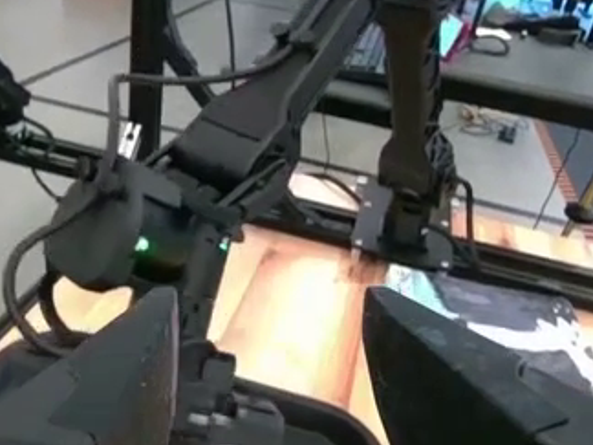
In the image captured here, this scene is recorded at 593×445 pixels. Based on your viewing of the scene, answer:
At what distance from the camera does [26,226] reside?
207.0cm

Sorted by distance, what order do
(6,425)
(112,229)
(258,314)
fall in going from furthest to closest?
1. (258,314)
2. (112,229)
3. (6,425)

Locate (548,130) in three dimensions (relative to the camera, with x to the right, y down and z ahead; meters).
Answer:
(1.558, -0.577, 3.889)

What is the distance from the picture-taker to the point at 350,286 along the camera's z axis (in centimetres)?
72.4

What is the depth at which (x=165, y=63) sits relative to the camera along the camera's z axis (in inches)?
29.37

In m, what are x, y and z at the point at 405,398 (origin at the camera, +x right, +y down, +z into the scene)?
(0.016, 0.026, 0.090)

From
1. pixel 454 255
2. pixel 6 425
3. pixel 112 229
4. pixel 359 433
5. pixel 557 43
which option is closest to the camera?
pixel 6 425

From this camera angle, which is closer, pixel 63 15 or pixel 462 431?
pixel 462 431

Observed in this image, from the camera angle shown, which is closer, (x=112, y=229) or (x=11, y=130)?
(x=112, y=229)

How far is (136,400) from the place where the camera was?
7.3 cm

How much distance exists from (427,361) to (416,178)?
25.58 inches

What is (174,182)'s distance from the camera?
0.37 meters

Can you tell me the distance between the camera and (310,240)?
795 mm

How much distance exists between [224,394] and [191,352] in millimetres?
54

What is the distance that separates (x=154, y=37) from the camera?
711mm

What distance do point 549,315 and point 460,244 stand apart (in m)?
0.14

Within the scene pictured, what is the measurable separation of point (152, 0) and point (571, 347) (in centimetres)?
61.7

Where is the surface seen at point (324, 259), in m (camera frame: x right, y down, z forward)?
(0.033, 0.046, 0.764)

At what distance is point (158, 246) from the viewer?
0.36m

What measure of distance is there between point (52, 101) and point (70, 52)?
931 millimetres

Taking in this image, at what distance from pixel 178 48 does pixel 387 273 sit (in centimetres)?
38.3

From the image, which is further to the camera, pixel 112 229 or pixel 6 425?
pixel 112 229

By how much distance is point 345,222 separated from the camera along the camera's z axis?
828 millimetres
